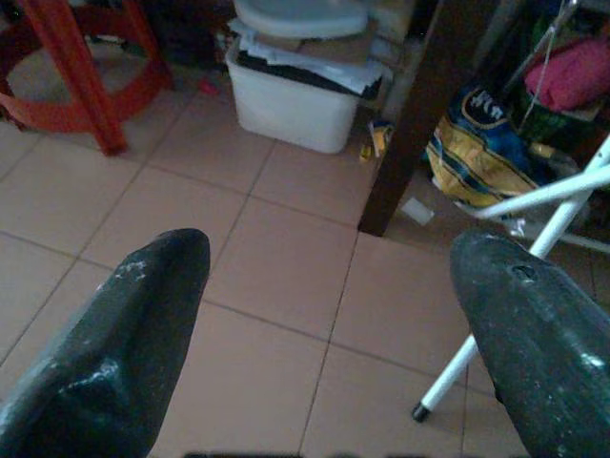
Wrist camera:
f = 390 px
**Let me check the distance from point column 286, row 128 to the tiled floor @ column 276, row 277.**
39.0 centimeters

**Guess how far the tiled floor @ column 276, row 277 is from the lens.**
83.2 centimeters

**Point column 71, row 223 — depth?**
86.1 centimeters

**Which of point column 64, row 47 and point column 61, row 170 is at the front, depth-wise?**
point column 64, row 47

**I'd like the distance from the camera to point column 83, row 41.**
76.1 centimeters

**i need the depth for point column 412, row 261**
87.7 centimeters

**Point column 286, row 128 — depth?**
98.0 centimeters

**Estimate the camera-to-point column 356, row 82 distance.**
80.4 centimeters

